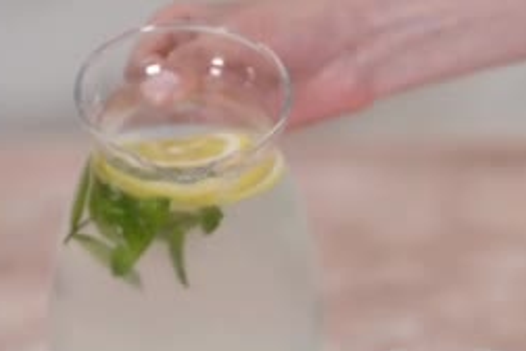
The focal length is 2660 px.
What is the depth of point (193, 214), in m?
1.258
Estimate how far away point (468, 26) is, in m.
1.412
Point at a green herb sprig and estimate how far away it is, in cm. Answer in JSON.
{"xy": [132, 226], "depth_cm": 125.7}
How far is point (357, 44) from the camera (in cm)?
140.2
